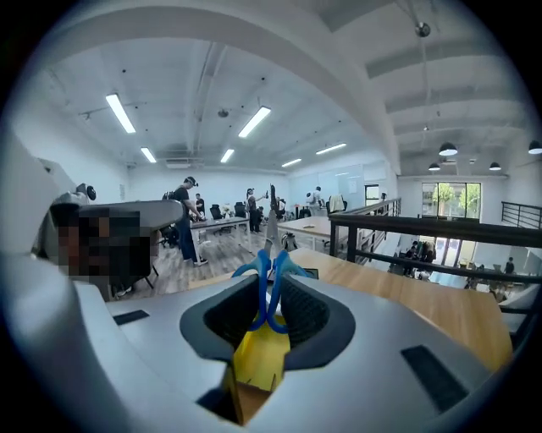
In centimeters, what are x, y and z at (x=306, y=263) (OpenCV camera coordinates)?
(21.0, 29.5, 71.8)

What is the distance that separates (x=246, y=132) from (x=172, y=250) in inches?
139.89

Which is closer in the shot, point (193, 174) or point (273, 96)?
point (273, 96)

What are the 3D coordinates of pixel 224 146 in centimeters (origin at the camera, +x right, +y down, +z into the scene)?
(-194.9, -285.9, 489.9)

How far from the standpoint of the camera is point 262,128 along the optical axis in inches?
153.01

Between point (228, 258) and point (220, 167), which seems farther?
point (220, 167)

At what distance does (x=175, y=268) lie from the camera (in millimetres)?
2000

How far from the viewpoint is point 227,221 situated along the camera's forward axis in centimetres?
245.7

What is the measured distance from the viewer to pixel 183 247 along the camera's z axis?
2236 millimetres

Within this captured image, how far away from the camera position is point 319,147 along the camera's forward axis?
535.3cm

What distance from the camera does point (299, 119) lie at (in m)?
3.42

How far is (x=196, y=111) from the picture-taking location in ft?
7.39

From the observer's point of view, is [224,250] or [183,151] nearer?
[224,250]

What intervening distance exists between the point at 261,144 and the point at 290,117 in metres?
2.04

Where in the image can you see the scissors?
(268, 287)

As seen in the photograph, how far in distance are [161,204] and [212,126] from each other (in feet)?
15.07

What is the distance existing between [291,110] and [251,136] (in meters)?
1.88

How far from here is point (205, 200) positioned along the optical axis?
525.5 centimetres
